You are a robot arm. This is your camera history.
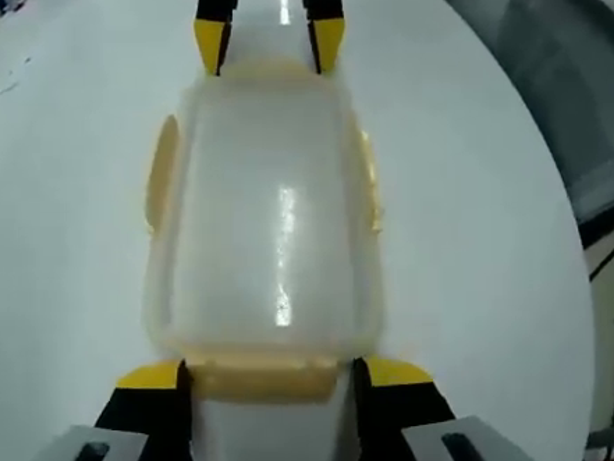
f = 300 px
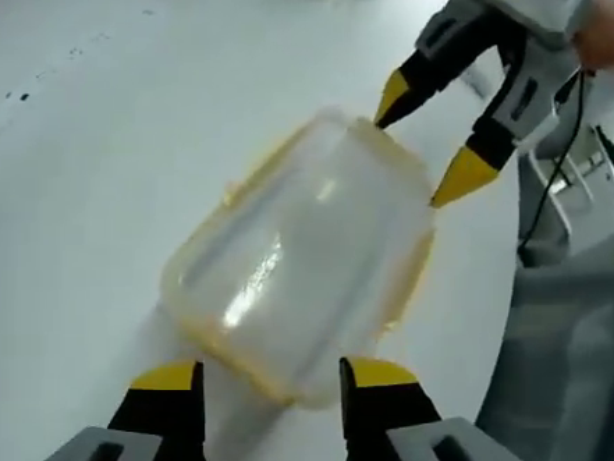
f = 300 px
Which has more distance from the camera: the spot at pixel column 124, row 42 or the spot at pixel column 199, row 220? The spot at pixel column 124, row 42.
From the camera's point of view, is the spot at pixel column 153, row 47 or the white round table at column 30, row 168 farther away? The spot at pixel column 153, row 47.
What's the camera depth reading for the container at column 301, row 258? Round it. 23cm.
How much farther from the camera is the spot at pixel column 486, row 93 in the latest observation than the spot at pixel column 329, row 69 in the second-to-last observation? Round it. 29cm.
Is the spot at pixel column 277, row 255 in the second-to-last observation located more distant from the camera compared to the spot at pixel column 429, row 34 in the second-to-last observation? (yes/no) No.
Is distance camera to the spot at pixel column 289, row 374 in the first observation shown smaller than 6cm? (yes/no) No.
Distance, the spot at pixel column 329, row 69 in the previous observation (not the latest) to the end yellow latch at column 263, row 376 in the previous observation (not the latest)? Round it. 19cm.
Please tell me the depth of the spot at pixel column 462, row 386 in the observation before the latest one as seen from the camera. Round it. 13cm.
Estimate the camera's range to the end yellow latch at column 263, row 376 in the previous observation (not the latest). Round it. 11cm.
